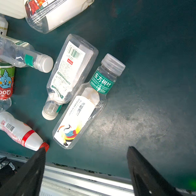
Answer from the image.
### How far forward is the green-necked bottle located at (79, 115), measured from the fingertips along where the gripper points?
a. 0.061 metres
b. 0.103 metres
b

